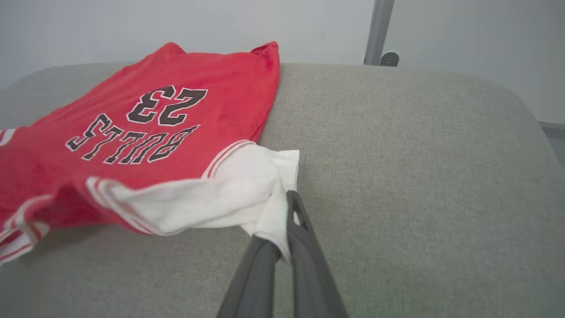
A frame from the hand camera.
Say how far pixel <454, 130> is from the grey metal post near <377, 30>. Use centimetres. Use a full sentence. Pixel <454, 130> and the grey metal post near <377, 30> are 34.5 centimeters apart.
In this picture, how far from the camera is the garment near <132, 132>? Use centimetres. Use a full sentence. In this image, the depth of the garment near <132, 132> is roughly 26.6 centimeters.
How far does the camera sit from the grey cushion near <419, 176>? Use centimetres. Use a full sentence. Measured from the camera, the grey cushion near <419, 176> is 22.3 centimeters away.
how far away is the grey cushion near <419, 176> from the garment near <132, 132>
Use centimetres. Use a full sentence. The direct distance between the garment near <132, 132> and the grey cushion near <419, 176> works out to 33.3 centimeters.
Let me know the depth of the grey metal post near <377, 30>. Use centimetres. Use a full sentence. Measured from the camera, the grey metal post near <377, 30> is 48.9 centimeters away.
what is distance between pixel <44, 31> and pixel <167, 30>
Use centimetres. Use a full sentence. In the real scene, pixel <44, 31> and pixel <167, 30> are separated by 45.4 centimeters, point to point.
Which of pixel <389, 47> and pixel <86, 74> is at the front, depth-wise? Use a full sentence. In the depth comparison of pixel <389, 47> and pixel <86, 74>, the closer one is pixel <86, 74>.
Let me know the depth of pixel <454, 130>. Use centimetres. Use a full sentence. The camera is separated from pixel <454, 130> by 25.8 centimeters.
